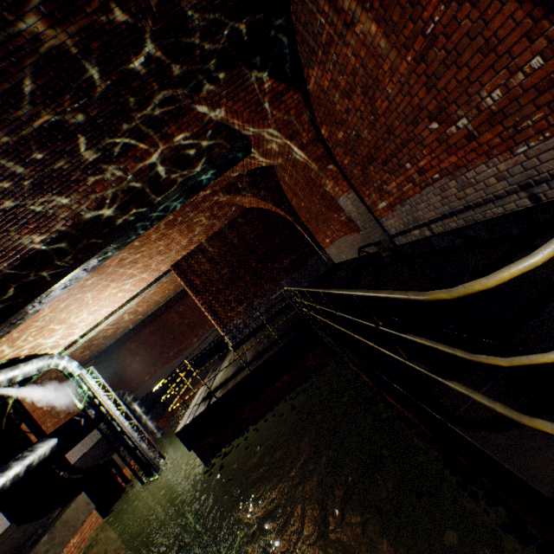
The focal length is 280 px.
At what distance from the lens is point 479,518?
8.67 ft

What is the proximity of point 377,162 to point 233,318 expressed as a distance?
7.58 meters

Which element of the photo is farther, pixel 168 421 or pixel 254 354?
pixel 168 421

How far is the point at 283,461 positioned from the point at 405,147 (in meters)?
8.61

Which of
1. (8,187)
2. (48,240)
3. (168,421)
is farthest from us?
(168,421)

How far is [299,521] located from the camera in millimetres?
8016

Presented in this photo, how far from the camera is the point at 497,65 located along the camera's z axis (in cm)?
242

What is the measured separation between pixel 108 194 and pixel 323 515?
32.1 feet

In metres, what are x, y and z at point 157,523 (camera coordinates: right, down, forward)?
(-4.88, 10.02, 11.27)

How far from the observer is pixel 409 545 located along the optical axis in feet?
20.9

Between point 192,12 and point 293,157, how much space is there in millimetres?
3229

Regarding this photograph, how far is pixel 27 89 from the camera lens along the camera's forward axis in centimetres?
271

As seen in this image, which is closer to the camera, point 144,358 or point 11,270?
point 11,270

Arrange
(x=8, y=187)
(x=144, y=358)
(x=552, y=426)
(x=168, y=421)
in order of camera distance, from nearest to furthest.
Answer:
(x=552, y=426) → (x=8, y=187) → (x=168, y=421) → (x=144, y=358)

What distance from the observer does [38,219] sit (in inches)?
166

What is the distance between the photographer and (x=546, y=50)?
211cm

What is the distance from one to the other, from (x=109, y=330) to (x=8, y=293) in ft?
32.3

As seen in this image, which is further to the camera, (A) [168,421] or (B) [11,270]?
(A) [168,421]

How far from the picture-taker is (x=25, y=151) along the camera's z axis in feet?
10.7

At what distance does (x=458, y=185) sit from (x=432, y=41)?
1.64 meters

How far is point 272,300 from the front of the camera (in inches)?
416

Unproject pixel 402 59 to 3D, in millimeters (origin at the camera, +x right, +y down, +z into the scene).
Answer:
(1401, -2439, 3104)

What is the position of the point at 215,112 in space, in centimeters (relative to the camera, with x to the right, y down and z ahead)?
(-103, -279, 469)
